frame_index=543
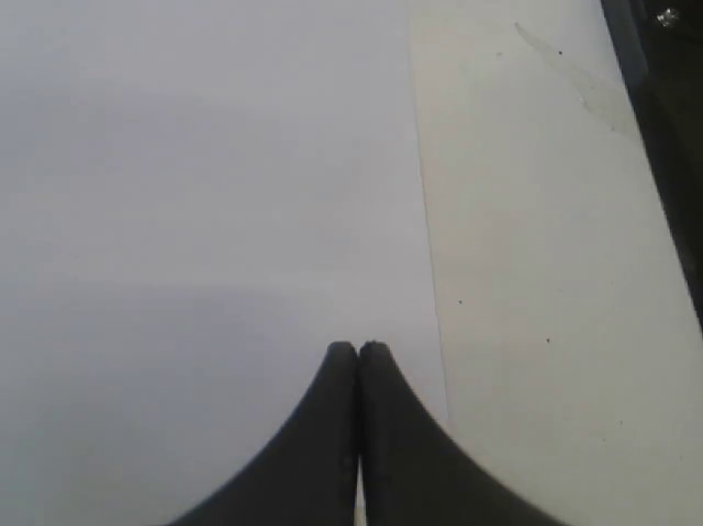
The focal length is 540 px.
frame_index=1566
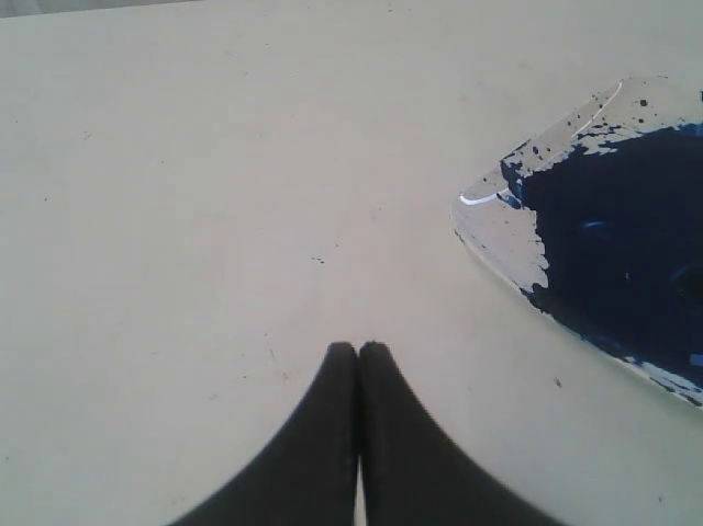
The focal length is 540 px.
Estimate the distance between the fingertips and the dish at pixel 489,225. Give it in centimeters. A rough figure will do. about 21 centimeters
